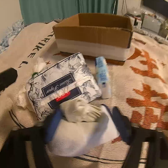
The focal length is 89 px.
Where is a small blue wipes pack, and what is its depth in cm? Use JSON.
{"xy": [102, 79], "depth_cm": 13.7}
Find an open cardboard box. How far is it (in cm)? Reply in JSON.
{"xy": [93, 38], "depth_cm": 19.0}
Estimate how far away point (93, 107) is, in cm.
11.1
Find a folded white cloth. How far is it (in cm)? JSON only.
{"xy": [85, 136], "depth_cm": 9.3}
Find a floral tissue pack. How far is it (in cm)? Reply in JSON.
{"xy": [63, 86], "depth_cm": 12.4}
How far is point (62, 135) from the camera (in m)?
0.084
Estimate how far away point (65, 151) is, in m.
0.076
